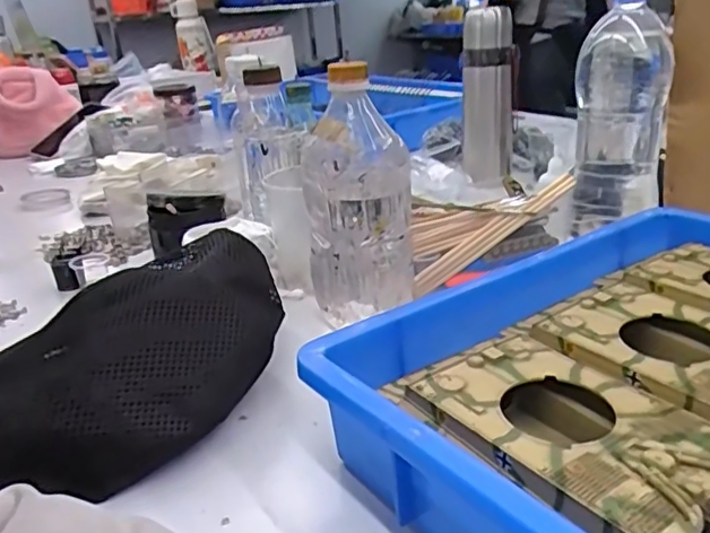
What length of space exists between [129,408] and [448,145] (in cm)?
80.1

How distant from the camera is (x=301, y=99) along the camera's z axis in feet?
2.571

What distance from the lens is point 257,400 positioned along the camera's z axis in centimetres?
44.1

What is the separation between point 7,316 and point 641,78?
606 mm

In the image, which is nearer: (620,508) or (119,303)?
(620,508)

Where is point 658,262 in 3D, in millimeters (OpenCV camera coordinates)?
(229, -3, 483)

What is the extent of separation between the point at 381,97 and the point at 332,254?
984 millimetres

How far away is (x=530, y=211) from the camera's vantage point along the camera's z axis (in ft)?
2.018

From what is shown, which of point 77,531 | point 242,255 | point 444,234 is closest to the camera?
point 77,531

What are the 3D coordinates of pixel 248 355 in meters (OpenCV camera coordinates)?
(-0.069, 0.057, 0.411)

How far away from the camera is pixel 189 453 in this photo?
1.314ft

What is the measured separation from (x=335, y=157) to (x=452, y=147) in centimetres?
60.4

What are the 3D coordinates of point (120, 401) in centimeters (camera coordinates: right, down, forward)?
(-13.2, 7.6, 36.1)

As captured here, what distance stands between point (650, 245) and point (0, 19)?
139.0 centimetres

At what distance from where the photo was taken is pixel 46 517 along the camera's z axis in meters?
0.257

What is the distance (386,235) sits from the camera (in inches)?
19.44

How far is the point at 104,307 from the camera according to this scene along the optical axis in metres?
0.404

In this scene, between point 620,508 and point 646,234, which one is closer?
point 620,508

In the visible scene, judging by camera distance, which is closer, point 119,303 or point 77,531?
point 77,531

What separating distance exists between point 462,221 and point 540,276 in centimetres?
15.3

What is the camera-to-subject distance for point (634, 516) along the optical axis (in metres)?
0.253

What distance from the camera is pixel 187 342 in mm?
390

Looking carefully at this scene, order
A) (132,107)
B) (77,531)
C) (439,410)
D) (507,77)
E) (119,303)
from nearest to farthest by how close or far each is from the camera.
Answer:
(77,531) → (439,410) → (119,303) → (507,77) → (132,107)
